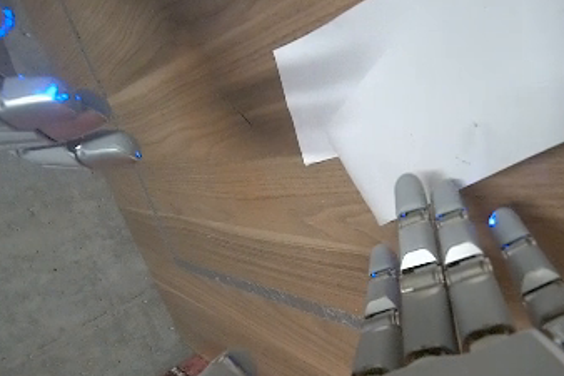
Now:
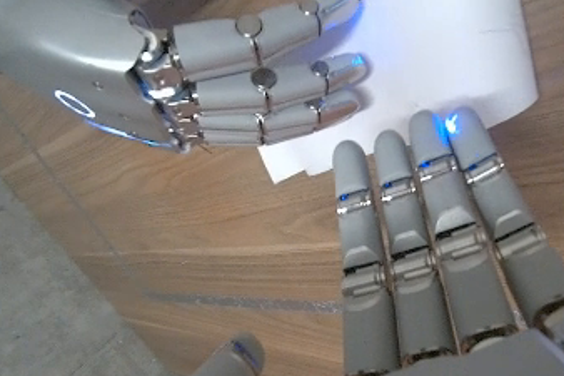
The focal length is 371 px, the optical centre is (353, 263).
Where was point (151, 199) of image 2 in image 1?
[191, 164]
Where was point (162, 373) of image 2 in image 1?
[177, 343]
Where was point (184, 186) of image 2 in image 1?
[222, 155]
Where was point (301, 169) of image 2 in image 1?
[332, 156]
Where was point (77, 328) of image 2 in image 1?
[109, 277]
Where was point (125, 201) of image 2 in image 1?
[170, 162]
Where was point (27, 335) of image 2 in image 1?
[63, 270]
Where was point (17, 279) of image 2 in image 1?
[67, 217]
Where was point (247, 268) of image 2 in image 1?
[267, 254]
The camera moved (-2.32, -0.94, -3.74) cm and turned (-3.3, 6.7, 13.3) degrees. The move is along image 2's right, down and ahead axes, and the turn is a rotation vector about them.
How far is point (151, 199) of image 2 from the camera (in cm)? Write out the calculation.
In image 1: (191, 164)
Lens distortion: small, but non-square pixels can throw off triangulation
Depth ≈ 46.9 cm
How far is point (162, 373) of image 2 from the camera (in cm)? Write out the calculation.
In image 1: (177, 343)
Lens distortion: small, but non-square pixels can throw off triangulation
Depth ≈ 89.5 cm
